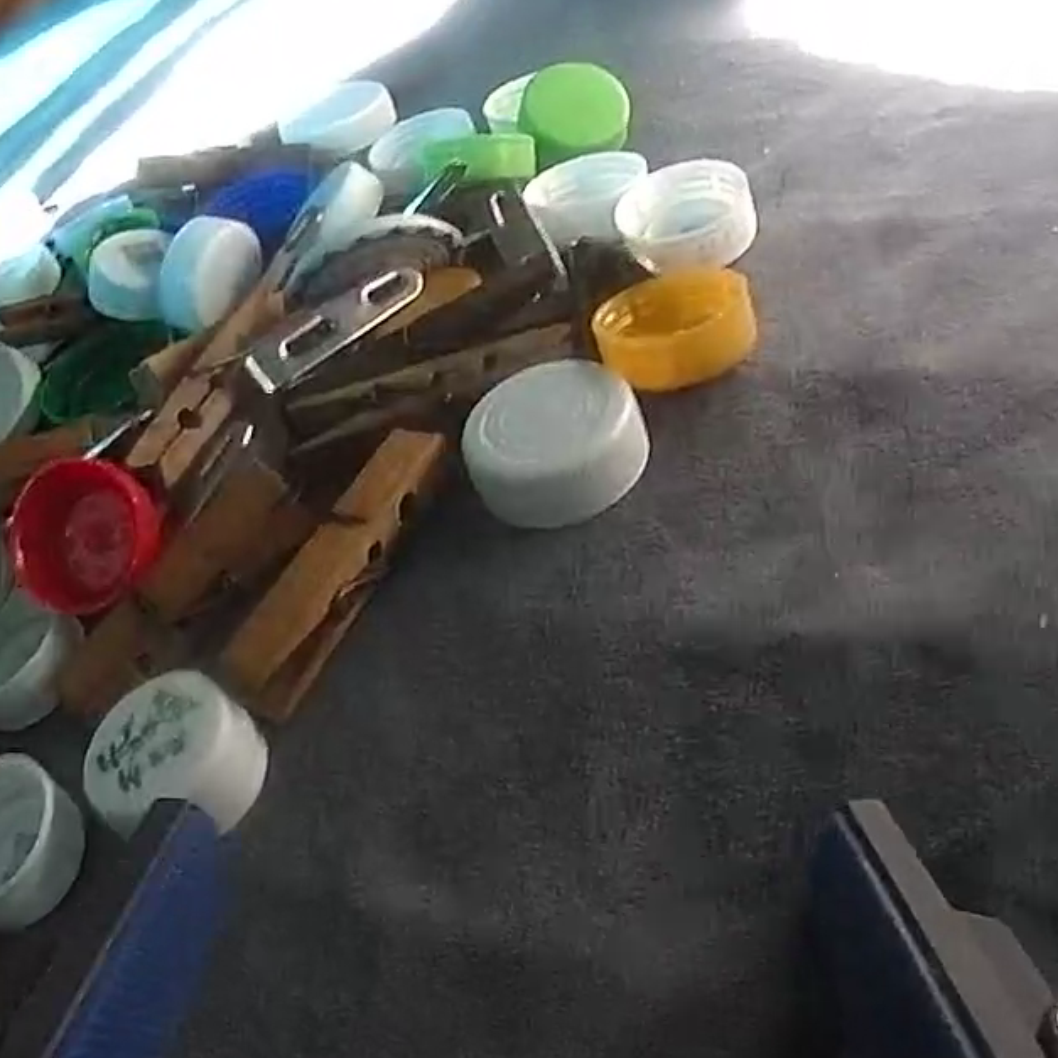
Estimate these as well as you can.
Prompt: If each object's y is its pixel distance from the top edge of the image, which is nearer zero, the green cap at (x=572, y=112) or the yellow cap at (x=675, y=331)?
Response: the green cap

Prompt: Picture this frame reflected across its vertical center line. On which side of the green cap at (x=572, y=112), left or right, does the red cap at (x=85, y=530) land?
Response: right

Prompt: Does the red cap at (x=85, y=530) fall inside the left half of the frame?
Response: yes

Prompt: Suppose a depth sensor read the small white cap at (x=554, y=439) as exactly as far away as the green cap at (x=572, y=112), and the reading for the green cap at (x=572, y=112) was accurate. Was the reading for the small white cap at (x=554, y=439) too high or too low?
Response: too high

